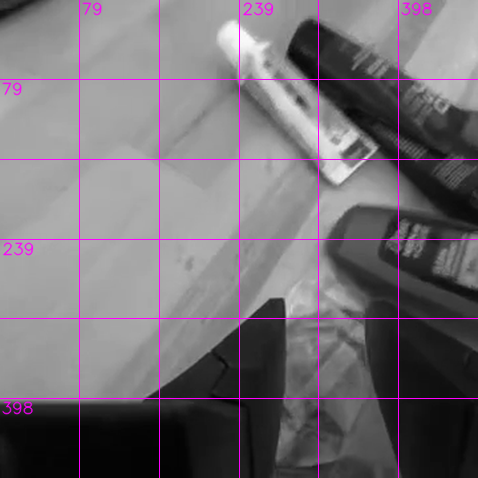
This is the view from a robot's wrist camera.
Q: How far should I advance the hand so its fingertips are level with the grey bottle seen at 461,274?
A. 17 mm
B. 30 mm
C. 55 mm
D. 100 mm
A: C.
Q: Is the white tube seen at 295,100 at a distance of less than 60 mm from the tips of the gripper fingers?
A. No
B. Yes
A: A.
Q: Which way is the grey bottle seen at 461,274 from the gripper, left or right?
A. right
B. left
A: A.
